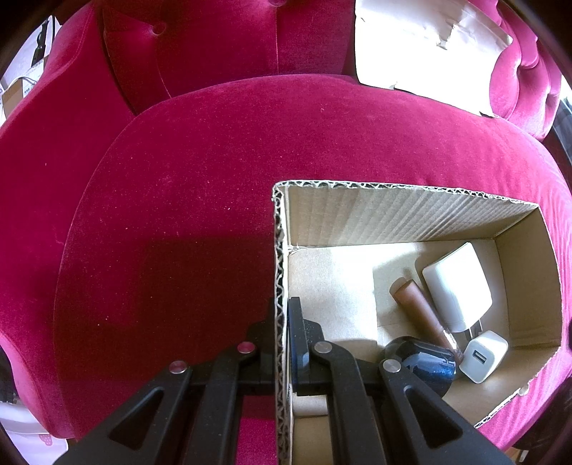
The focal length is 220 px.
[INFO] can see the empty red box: N.
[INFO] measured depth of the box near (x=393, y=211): 9.9 centimeters.
